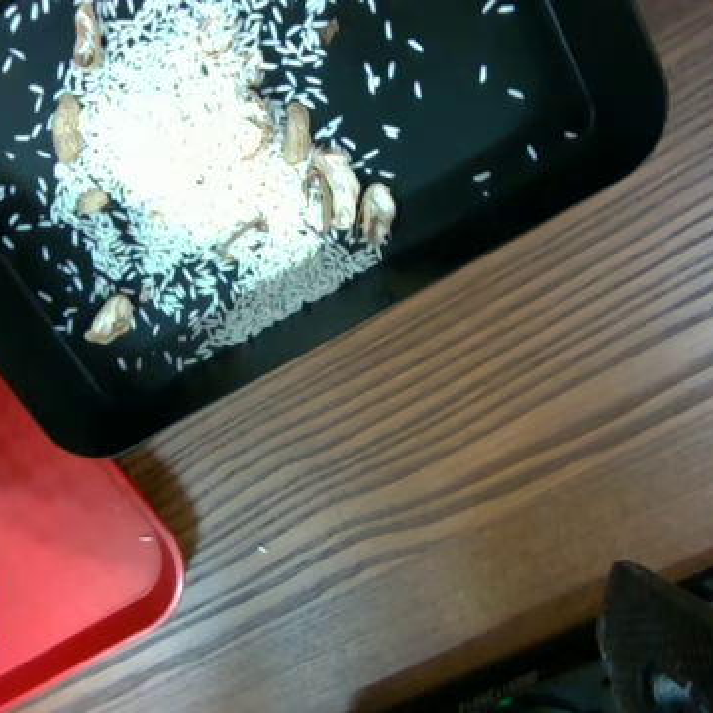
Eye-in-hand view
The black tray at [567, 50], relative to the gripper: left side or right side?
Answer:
Hmm, right.
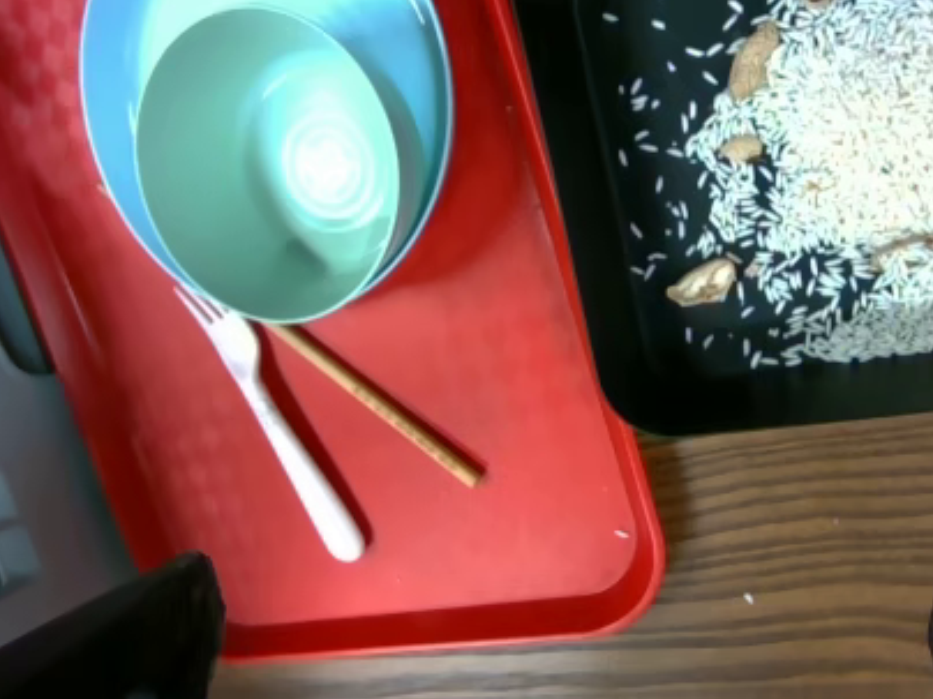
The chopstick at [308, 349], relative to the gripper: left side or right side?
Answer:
Hmm, left.
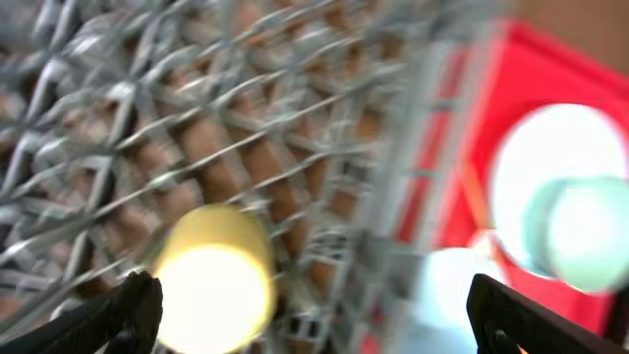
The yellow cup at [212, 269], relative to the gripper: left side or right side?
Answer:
Hmm, left.
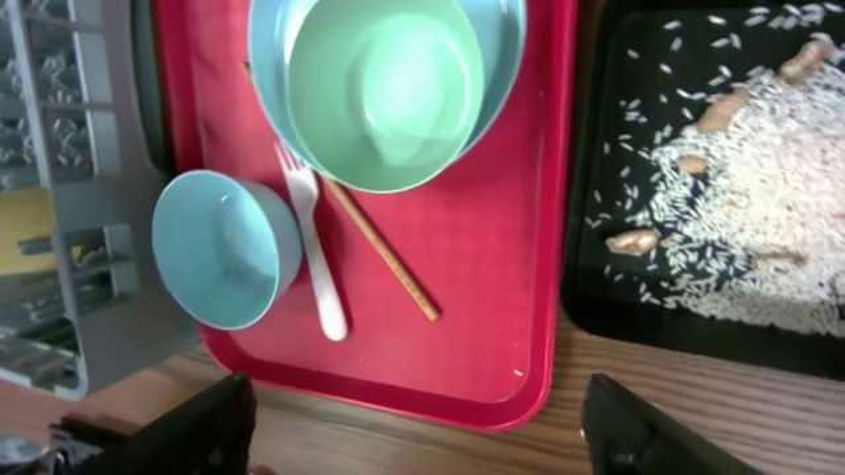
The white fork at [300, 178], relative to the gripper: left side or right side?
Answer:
Hmm, left.
